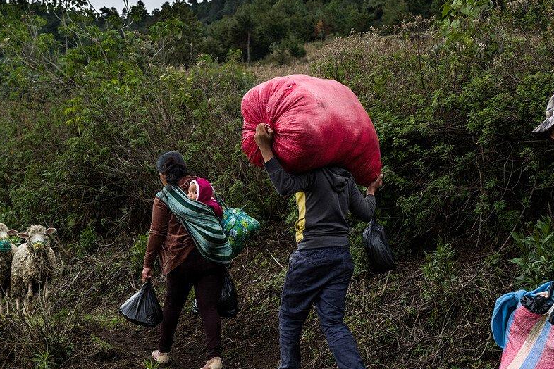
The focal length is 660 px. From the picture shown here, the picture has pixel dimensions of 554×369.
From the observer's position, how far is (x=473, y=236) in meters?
5.97

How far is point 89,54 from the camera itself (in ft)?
37.8

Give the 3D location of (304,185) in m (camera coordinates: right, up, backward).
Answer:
(0.19, -0.01, -4.41)

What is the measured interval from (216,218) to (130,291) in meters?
3.36

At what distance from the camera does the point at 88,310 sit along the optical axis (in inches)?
317

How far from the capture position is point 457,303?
5315 mm

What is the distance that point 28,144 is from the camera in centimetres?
1235

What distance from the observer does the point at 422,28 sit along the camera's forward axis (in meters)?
8.86

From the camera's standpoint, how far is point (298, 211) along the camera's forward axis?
15.0ft

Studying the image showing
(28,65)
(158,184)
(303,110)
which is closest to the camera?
(303,110)

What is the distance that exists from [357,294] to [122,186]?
4979mm

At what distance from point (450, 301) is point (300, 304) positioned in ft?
5.08

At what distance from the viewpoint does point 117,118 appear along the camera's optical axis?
1033 centimetres

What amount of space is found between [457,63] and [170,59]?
7.76 metres

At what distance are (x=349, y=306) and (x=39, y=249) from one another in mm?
3706

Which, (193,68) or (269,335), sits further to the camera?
(193,68)

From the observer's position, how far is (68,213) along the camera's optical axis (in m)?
10.5

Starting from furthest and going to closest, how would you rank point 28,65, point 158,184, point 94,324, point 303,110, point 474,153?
point 28,65 → point 158,184 → point 94,324 → point 474,153 → point 303,110

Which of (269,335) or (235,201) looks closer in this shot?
(269,335)

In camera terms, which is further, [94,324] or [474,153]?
[94,324]

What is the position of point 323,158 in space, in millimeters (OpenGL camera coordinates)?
(311, 167, -4388)

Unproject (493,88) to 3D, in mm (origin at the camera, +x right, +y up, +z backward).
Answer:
(1963, 870, -6028)

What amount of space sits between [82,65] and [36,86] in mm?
1569
